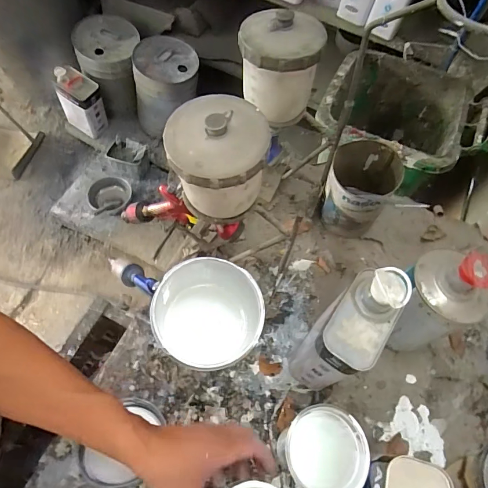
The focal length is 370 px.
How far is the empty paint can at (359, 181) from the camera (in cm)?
60.8
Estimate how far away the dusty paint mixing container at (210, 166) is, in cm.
39.9
